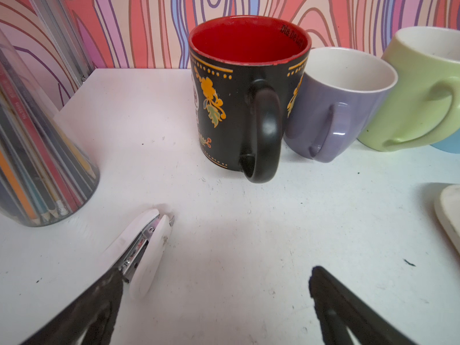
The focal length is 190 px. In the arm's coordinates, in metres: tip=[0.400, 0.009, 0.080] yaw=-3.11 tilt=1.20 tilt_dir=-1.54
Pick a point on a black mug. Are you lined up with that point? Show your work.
Black mug: at (247, 52)
Spot straight below the gripper: (214, 307)
Gap right in the image ≈ 0.039 m
Gap up in the image ≈ 0.209 m
Image right, in the arm's axes = (cos(yaw), sin(yaw)) = (cos(-3.11), sin(-3.11)) = (-1.000, -0.032)
Image up, in the arm's axes = (-sin(yaw), cos(yaw)) = (0.032, -1.000)
Move = gap right · image right + gap up · image up = 0.039 · (-1.000, -0.032) + 0.209 · (0.032, -1.000) = (-0.032, -0.210) m
Goal = tip + move = (0.400, 0.009) + (-0.032, -0.210) = (0.368, -0.201) m
Distance to move = √((-0.032)² + (-0.210)²) = 0.212 m
Lined up (within 0.02 m)? 0.212 ≥ 0.02, so no
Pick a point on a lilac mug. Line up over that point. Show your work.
Lilac mug: at (349, 80)
Spot straight below the gripper: (214, 307)
Gap right in the image ≈ 0.153 m
Gap up in the image ≈ 0.186 m
Image right, in the arm's axes = (cos(yaw), sin(yaw)) = (cos(-3.11), sin(-3.11)) = (-1.000, -0.032)
Image up, in the arm's axes = (-sin(yaw), cos(yaw)) = (0.032, -1.000)
Move = gap right · image right + gap up · image up = 0.153 · (-1.000, -0.032) + 0.186 · (0.032, -1.000) = (-0.147, -0.191) m
Goal = tip + move = (0.400, 0.009) + (-0.147, -0.191) = (0.253, -0.182) m
Distance to move = √((-0.147)² + (-0.191)²) = 0.241 m
Lined up to begin with (within 0.02 m)? 0.241 ≥ 0.02, so no
